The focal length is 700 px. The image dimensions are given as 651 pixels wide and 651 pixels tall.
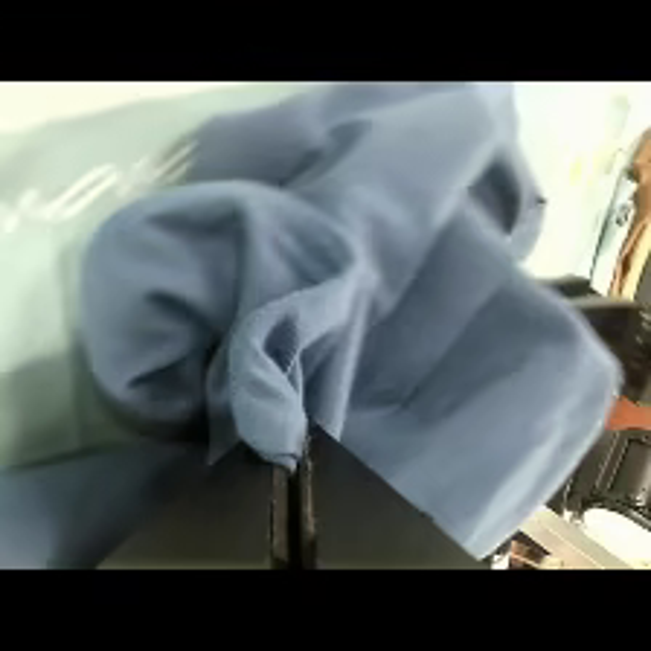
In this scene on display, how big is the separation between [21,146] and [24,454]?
0.288 ft

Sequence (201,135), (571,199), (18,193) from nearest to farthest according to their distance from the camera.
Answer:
(18,193) → (201,135) → (571,199)

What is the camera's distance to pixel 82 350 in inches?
8.09

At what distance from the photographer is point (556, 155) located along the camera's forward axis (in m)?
0.548

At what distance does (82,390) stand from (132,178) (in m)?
0.065

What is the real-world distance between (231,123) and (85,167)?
0.057 m

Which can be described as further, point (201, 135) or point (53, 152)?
point (201, 135)

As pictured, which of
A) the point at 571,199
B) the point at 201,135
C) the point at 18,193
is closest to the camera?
the point at 18,193

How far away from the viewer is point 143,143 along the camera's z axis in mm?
197

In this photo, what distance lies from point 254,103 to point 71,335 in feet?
0.318

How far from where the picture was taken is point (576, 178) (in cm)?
63.1

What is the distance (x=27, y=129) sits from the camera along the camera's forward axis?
166 millimetres

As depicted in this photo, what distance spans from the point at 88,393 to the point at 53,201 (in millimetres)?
63

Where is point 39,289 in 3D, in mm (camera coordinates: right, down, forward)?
(-70, -13, 185)

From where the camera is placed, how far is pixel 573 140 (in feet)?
1.902

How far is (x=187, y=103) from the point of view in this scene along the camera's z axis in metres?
0.206

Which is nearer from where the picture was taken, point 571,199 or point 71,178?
point 71,178

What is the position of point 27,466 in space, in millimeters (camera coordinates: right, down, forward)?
(-81, 38, 204)

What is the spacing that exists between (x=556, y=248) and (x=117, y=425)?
53.6 centimetres

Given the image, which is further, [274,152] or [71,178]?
[274,152]

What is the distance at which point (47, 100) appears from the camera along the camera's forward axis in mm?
168

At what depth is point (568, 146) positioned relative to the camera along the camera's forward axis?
56.9 centimetres

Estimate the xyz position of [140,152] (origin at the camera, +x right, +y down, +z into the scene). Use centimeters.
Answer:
(-4.6, -5.2, 19.7)
